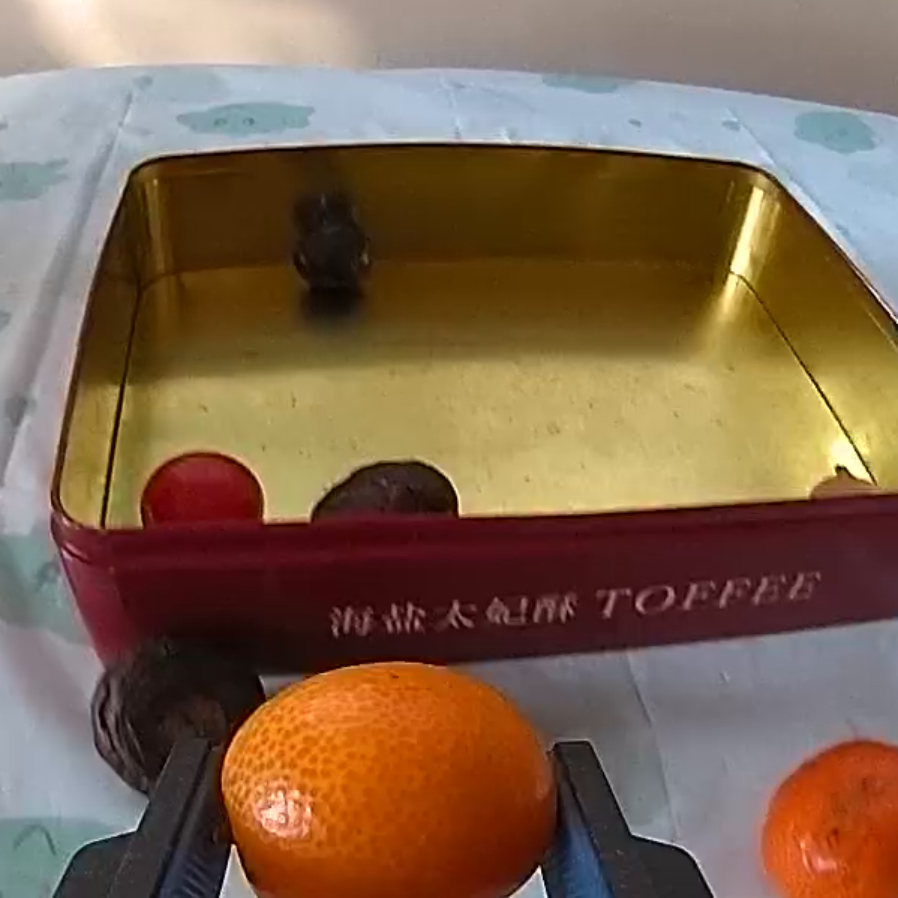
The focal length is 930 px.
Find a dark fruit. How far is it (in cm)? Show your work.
Location: (170, 687)
Edges: (97, 748), (237, 656)
Span in pixels = √((237 − 97)² + (748 − 656)²) = 168 px
Real span ≈ 3.6 cm
Distance from the camera = focal length × real span ÷ span in pixels = 930 × 3.6 ÷ 168 = 19.9 cm
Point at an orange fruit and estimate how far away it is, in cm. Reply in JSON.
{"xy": [387, 795], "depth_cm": 9.7}
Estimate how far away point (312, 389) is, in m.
0.29
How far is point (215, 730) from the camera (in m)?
0.19
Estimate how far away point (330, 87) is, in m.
0.46
